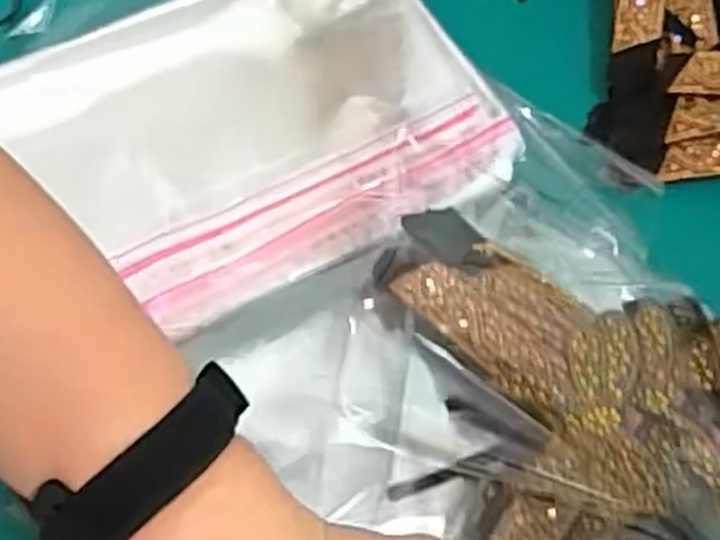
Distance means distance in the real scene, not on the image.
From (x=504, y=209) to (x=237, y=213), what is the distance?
0.17m

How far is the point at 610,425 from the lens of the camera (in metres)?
0.43

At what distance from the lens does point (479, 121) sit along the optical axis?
0.58 m

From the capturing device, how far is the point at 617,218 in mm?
576

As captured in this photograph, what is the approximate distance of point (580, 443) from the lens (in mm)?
438

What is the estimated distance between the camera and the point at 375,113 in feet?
1.89

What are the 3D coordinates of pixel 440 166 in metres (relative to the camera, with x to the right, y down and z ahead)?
(0.049, -0.068, 0.569)

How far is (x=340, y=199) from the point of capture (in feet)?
1.83

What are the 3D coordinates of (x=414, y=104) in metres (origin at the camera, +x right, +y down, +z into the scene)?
(0.034, -0.110, 0.582)

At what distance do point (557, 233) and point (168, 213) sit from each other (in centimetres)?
24.4

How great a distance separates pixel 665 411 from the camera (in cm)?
43.8

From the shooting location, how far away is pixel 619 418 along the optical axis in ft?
1.43

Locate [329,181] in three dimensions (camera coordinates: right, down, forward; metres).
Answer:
(-0.021, -0.058, 0.558)

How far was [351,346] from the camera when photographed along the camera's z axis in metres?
0.54
